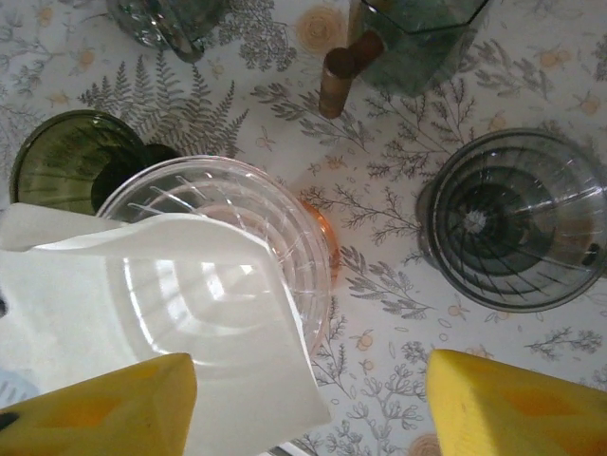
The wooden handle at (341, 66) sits 21.1 cm from the camera.
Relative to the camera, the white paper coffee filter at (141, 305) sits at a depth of 16.7 cm.
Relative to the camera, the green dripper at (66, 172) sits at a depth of 27.4 cm.
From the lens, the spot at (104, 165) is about 29.4 cm away.
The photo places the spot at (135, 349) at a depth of 16.1 cm.
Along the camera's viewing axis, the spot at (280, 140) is 31.0 cm out.
